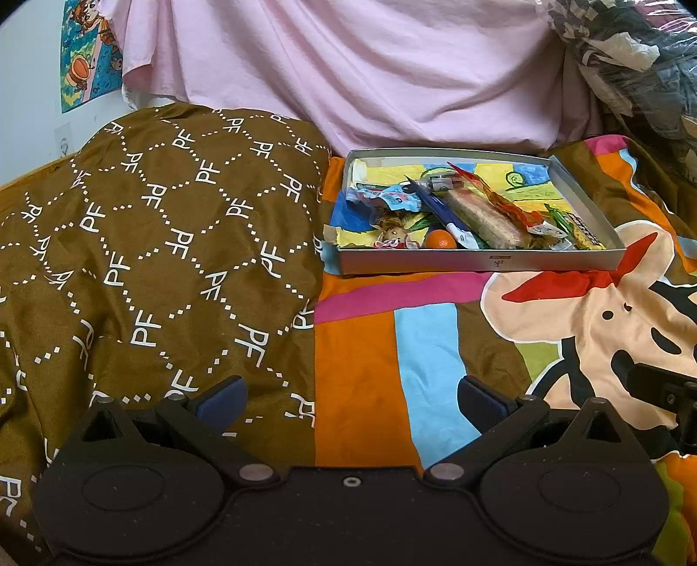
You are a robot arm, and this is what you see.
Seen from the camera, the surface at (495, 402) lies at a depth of 105 millimeters.
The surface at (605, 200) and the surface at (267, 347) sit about 494 millimeters from each other.
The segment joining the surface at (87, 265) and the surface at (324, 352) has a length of 237 millimeters.
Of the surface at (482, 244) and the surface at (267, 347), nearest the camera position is the surface at (267, 347).
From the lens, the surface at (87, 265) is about 222 millimeters away.
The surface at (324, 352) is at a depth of 285 millimeters.
